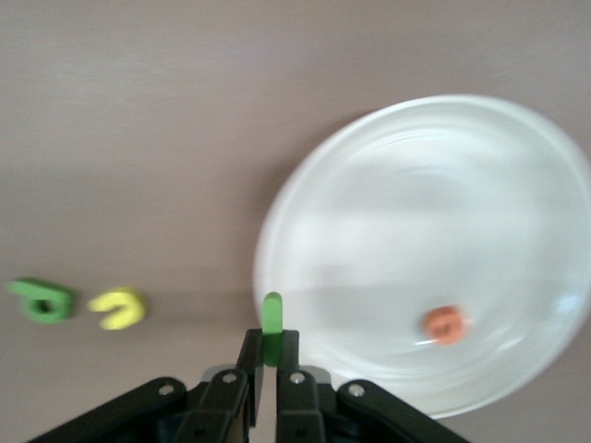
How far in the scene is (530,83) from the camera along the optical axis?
0.669 feet

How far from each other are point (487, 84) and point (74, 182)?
0.803 ft

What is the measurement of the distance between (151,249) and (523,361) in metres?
0.246

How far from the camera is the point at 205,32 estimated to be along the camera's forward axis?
0.622 ft

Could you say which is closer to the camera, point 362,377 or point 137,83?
point 137,83

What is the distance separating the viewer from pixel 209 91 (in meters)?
0.197

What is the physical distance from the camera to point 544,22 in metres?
0.196

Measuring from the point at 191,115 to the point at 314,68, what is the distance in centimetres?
7.3

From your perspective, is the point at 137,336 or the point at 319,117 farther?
the point at 137,336

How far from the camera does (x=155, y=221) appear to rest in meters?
0.214

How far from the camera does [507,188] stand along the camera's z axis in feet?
0.688

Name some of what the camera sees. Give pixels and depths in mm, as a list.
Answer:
- beige plate (369, 221): 215 mm

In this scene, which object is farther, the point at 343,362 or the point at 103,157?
the point at 343,362

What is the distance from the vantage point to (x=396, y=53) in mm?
197

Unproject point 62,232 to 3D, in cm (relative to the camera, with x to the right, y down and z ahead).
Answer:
(-14.2, 0.6, 21.3)

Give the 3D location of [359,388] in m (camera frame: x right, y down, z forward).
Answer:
(0.019, 0.051, 0.110)

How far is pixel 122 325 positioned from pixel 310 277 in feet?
0.400

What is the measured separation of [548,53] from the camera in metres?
0.200
